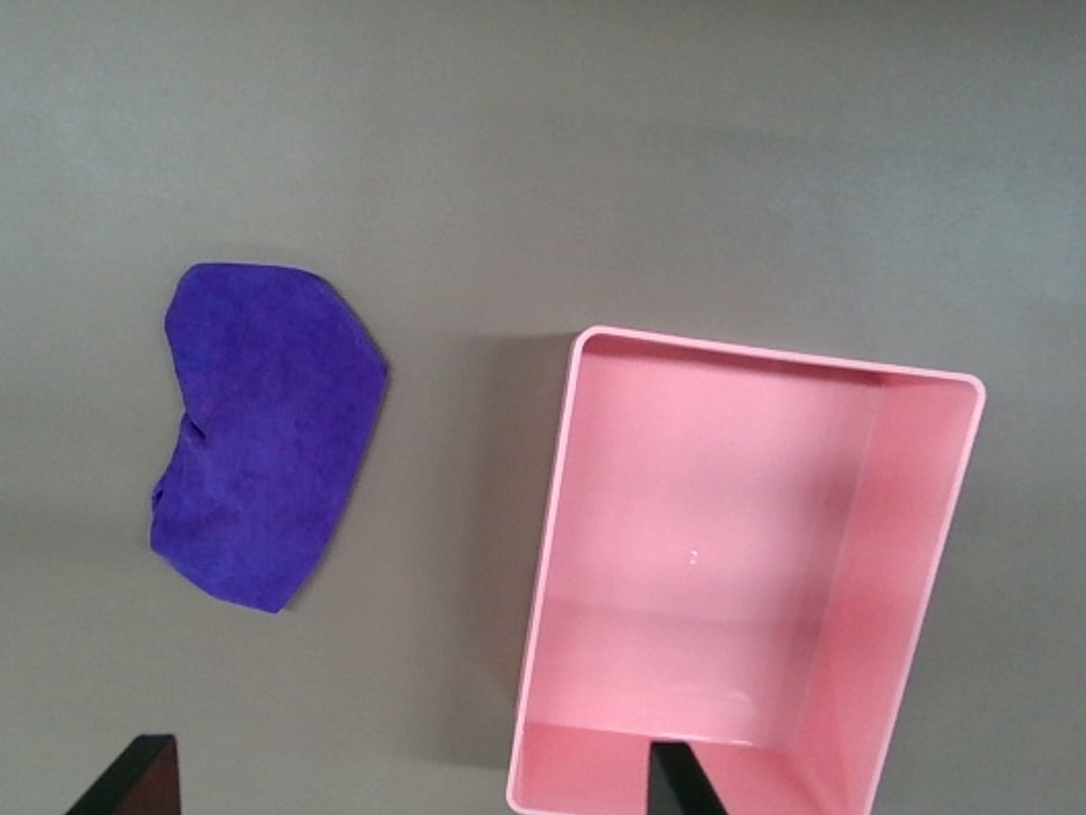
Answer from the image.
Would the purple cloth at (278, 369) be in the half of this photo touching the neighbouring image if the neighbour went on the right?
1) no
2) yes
1) no
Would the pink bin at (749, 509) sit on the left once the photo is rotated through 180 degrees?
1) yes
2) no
1) yes
